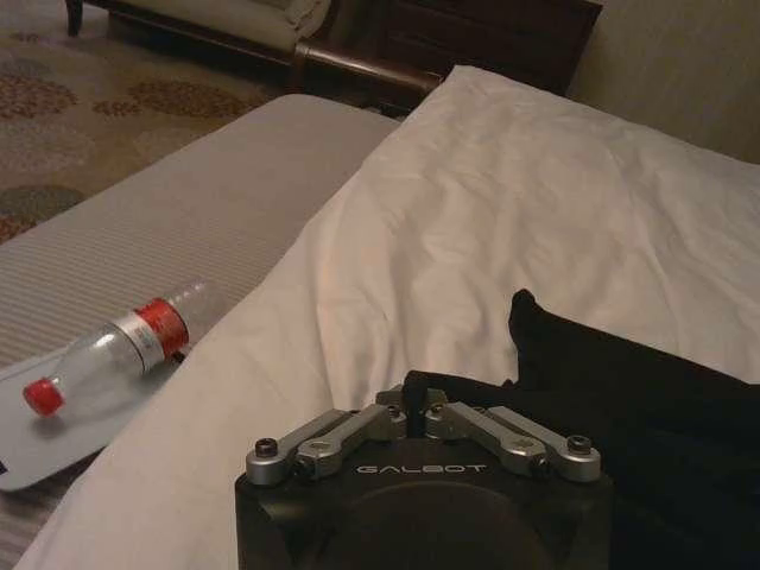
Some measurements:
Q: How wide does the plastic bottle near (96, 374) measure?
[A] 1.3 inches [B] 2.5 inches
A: [B] 2.5 inches
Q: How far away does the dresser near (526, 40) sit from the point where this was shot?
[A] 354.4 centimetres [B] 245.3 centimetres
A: [B] 245.3 centimetres
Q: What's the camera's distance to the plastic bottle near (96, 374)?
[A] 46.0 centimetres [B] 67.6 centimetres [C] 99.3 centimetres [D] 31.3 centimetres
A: [A] 46.0 centimetres
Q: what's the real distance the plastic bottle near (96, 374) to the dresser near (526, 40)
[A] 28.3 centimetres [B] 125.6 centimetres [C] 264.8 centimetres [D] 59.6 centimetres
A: [C] 264.8 centimetres
